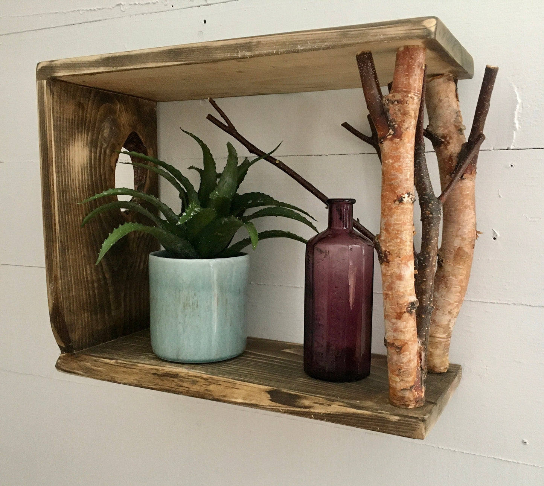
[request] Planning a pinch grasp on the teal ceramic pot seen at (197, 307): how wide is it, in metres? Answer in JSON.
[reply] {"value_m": 0.088}
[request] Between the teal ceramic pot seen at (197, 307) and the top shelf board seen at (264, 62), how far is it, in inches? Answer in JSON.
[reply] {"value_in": 9.1}
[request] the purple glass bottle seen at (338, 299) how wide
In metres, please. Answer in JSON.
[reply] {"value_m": 0.058}
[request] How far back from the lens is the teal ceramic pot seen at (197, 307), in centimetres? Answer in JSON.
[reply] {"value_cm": 76.1}
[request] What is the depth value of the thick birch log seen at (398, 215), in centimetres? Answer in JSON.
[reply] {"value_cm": 64.9}
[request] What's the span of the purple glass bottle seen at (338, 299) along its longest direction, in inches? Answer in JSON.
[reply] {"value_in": 6.3}
